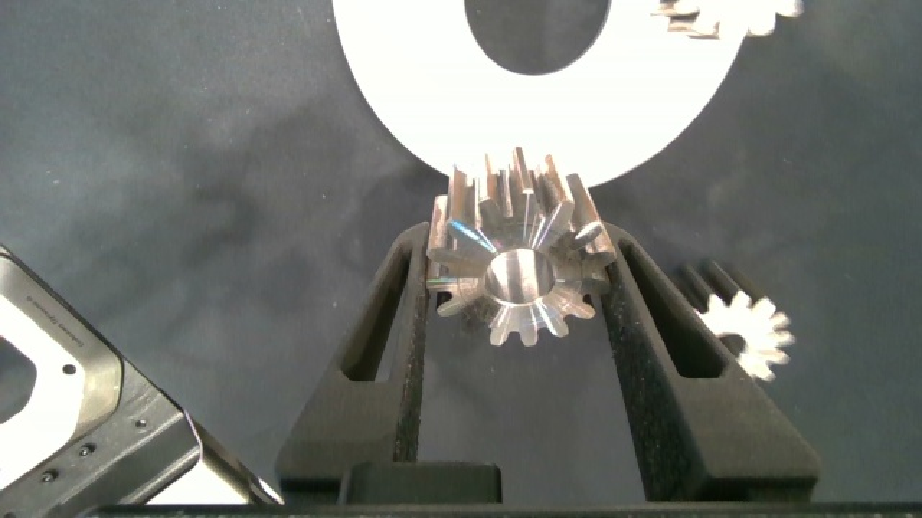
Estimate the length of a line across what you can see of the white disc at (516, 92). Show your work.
Real size ≈ 12.5 cm
Opposite edges: (363, 92), (713, 92)
Apparent size = 713 − 363 = 350 px
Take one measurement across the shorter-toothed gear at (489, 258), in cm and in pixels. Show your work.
Real size ≈ 4.0 cm
Opposite edges: (428, 281), (600, 219)
Apparent size = √((600 − 428)² + (281 − 219)²) = 183 px
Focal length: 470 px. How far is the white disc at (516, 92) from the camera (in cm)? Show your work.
Depth = focal length × real size ÷ apparent size = 470 × 12.5 ÷ 350 = 16.8 cm
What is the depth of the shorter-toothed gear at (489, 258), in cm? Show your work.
Depth = focal length × real size ÷ apparent size = 470 × 4.0 ÷ 183 = 10.3 cm
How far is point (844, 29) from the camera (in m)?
0.16
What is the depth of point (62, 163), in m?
0.20
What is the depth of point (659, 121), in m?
0.17
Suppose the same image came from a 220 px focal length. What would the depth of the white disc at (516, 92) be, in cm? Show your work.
Depth = focal length × real size ÷ apparent size = 220 × 12.5 ÷ 350 = 7.9 cm
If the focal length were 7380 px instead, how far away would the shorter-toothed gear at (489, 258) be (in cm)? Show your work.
Depth = focal length × real size ÷ apparent size = 7380 × 4.0 ÷ 183 = 161.3 cm
